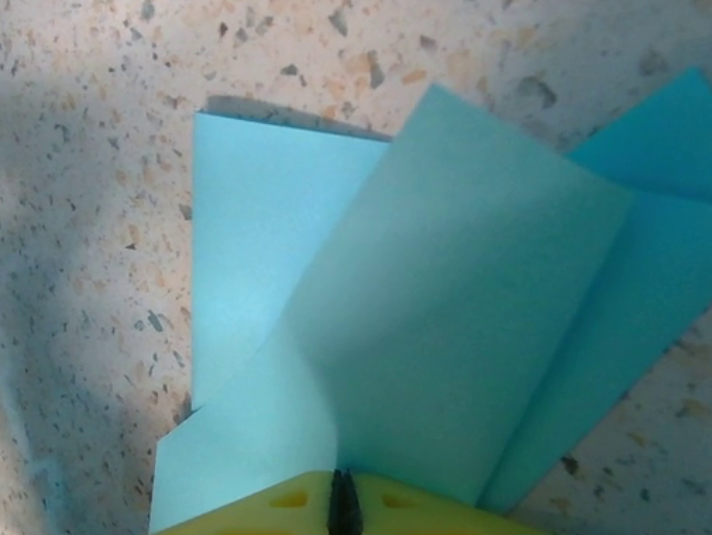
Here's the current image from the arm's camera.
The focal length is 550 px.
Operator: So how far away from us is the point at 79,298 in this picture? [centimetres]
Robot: About 12.7 centimeters.
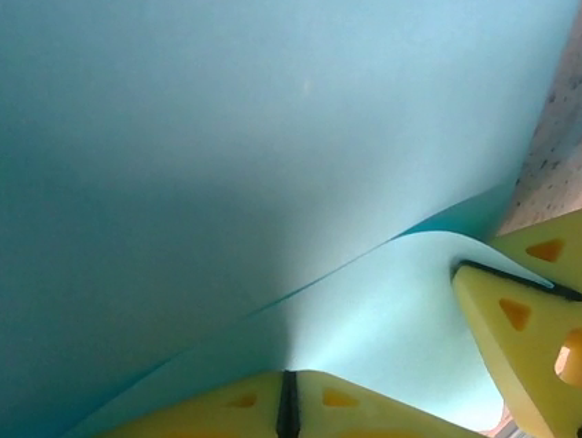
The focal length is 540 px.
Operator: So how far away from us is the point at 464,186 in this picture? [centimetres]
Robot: About 9.7 centimeters.
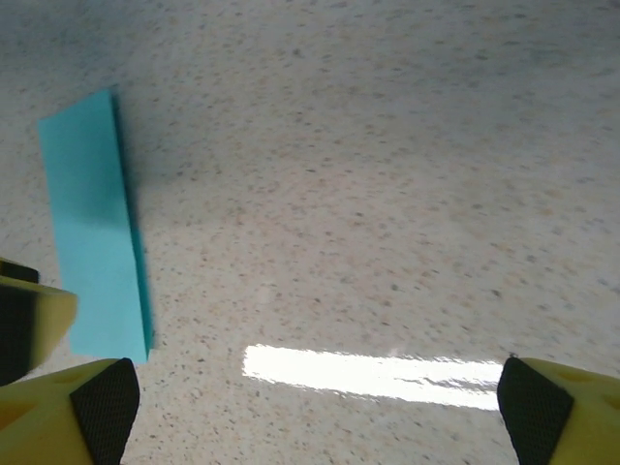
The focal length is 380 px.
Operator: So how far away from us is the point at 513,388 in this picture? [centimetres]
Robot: About 8.7 centimeters.
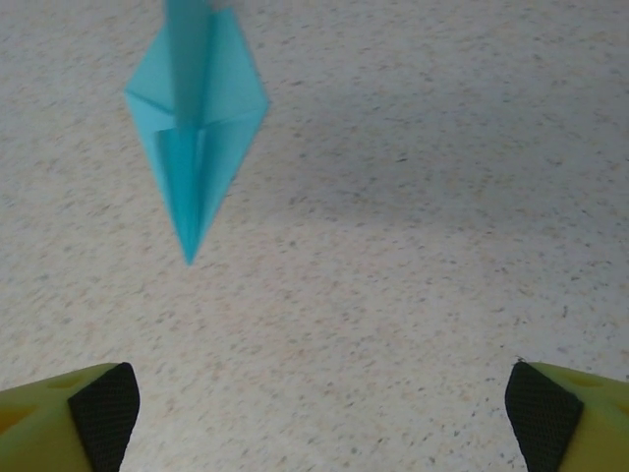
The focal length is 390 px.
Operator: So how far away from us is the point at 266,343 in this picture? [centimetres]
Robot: About 26.8 centimeters.
